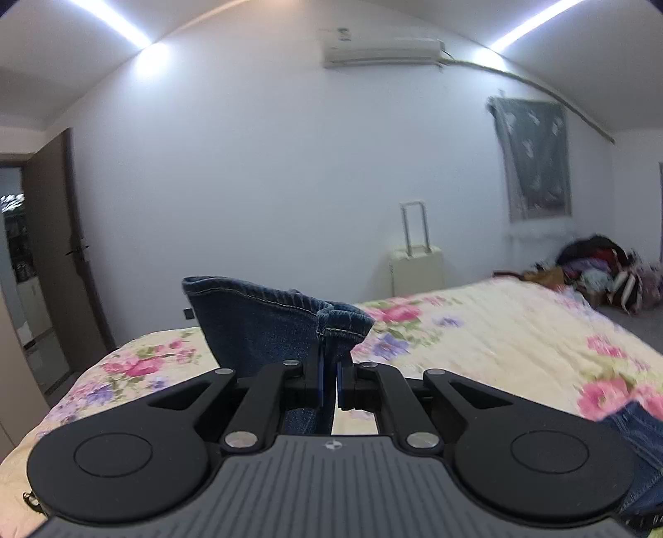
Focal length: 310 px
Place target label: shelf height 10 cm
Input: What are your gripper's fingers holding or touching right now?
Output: Dark blue denim fabric.
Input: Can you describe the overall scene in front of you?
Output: This is a bedroom with plain white walls and bright strip lights on the ceiling. A bed with a cream floral cover fills much of the view, with denim clothing on it. There is an open dark door on the left and a pile of clothes and bags on the far right.
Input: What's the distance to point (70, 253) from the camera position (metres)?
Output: 1.70m
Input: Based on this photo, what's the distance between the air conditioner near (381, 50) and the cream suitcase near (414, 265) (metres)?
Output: 1.58m
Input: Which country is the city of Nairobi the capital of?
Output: Nairobi is the capital of Kenya.
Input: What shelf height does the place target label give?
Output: 10 cm
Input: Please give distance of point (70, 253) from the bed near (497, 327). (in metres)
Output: 2.62m
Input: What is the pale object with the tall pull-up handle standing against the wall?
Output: It is a suitcase with its handle extended.
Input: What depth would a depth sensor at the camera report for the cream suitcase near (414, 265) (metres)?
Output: 1.97m
